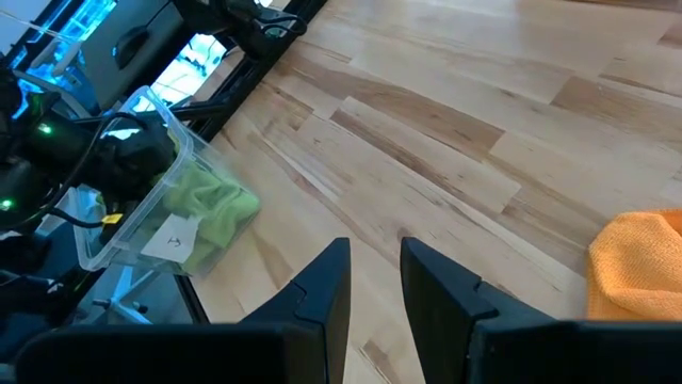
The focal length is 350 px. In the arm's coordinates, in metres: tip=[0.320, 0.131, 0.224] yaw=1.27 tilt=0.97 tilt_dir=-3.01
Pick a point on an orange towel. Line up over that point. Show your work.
Orange towel: pixel (635, 249)
Where the gripper would land: (508, 329)
Offset right in the image ≈ 0.100 m
Offset up in the image ≈ 0.047 m
Image right, in the arm's axes = (cos(yaw), sin(yaw)) = (cos(1.27), sin(1.27)) = (0.296, 0.955)
Image up, in the arm's axes = (-sin(yaw), cos(yaw)) = (-0.955, 0.296)
Move = offset right · image right + offset up · image up = 0.100 · (0.296, 0.955) + 0.047 · (-0.955, 0.296) = (-0.015, 0.109) m
Goal = tip + move = (0.320, 0.131) + (-0.015, 0.109) = (0.305, 0.240) m
Length of the move = √((-0.015)² + 0.109²) = 0.110 m
Lined up before the move (within 0.02 m)? 0.110 ≥ 0.02, so no
